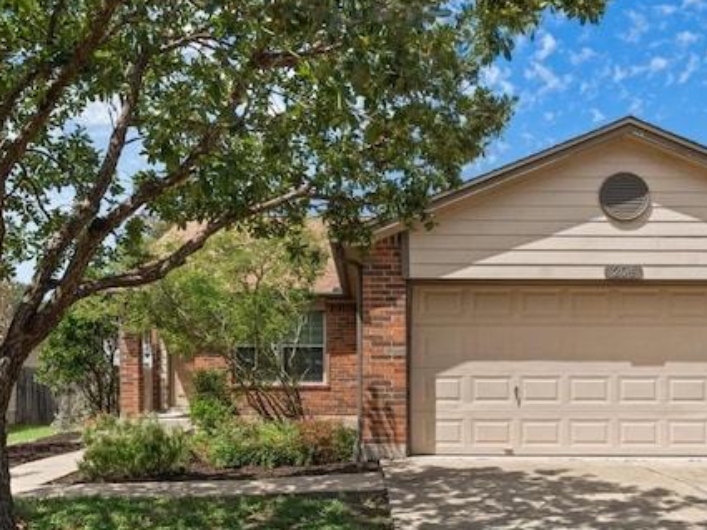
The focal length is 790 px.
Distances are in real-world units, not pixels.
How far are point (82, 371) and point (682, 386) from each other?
38.6 feet

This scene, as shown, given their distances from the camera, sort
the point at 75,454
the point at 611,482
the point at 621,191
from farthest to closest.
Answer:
the point at 75,454, the point at 621,191, the point at 611,482

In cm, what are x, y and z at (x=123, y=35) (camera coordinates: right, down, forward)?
(-186, -187, 656)

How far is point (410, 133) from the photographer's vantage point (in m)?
6.85

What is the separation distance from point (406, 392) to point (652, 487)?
3108 millimetres

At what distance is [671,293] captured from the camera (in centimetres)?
991

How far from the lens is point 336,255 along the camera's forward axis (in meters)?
10.4

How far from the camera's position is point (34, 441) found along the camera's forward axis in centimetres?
1455

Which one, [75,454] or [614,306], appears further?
[75,454]

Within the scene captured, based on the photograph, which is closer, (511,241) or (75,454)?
(511,241)

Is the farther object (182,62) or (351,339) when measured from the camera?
(351,339)

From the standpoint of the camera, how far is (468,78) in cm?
646

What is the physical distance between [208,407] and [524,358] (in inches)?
222

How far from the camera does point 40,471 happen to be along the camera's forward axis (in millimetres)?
10584

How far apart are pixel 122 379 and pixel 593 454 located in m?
9.45

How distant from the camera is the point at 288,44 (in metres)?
5.97

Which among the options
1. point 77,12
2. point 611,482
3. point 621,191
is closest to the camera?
point 77,12

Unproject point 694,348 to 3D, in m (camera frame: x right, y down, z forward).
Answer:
(4.37, 1.07, 9.87)

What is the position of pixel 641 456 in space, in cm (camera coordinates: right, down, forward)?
(365, 243, 987)

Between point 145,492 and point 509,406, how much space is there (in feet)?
14.4

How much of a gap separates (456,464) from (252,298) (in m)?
3.81

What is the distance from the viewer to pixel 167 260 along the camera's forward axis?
23.0 feet

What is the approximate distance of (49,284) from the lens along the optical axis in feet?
21.3
